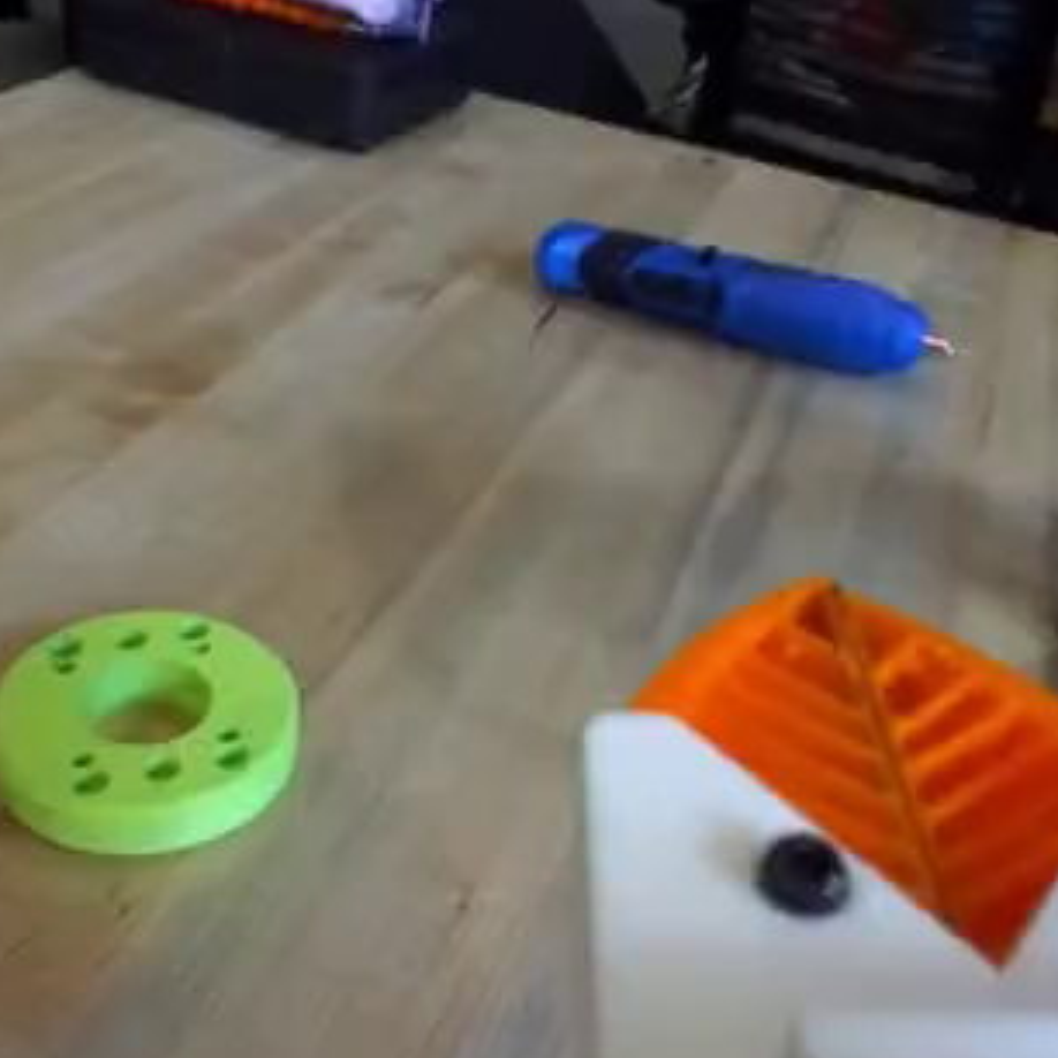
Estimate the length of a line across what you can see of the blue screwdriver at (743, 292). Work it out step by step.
Physical size ≈ 4.6 cm
Edges: (732, 343), (751, 259)
Size in the image = √((751 - 732)² + (343 - 259)²) = 86 px
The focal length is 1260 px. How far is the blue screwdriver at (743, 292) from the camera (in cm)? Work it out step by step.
Distance = focal length × physical size / size in the image = 1260 × 4.6 / 86 = 67.4 cm
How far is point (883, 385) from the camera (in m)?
0.681
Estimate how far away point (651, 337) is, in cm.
68.9
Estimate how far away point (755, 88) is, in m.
2.274
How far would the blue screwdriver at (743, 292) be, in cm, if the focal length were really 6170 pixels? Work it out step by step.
Distance = focal length × physical size / size in the image = 6170 × 4.6 / 86 = 330.0 cm
